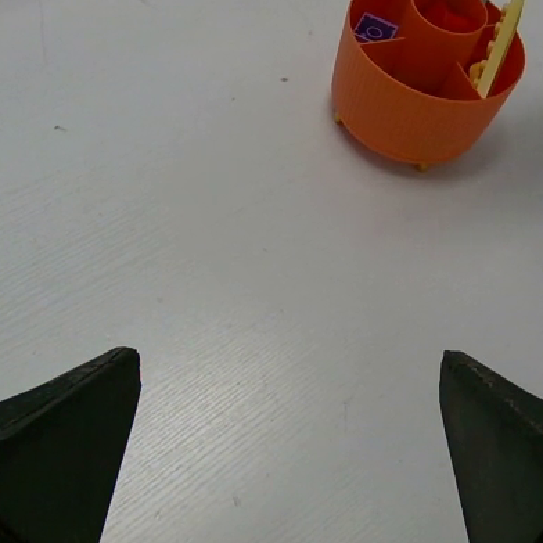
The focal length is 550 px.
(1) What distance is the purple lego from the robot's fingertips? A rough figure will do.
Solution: Close to 40 centimetres.
